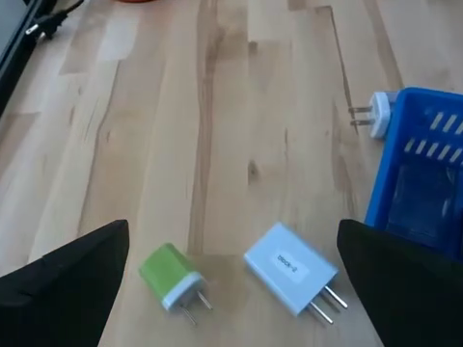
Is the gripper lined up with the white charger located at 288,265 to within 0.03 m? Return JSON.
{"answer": false}
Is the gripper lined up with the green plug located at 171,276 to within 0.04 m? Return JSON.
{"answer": false}
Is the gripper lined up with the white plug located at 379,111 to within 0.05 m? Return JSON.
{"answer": false}
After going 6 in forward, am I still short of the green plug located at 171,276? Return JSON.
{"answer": false}
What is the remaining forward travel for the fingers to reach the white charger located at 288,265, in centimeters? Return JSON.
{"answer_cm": 6.2}
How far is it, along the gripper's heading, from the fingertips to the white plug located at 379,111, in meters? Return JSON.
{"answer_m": 0.131}
